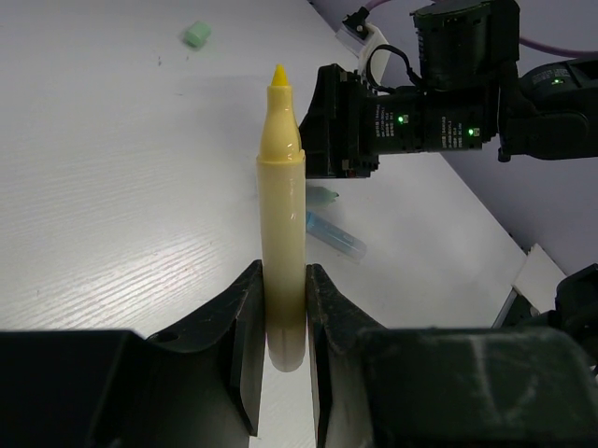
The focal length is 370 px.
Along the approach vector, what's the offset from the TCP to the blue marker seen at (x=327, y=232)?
~17.3 cm.
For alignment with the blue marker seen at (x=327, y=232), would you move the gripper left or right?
Right.
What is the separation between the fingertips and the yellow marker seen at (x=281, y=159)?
~5.8 cm.
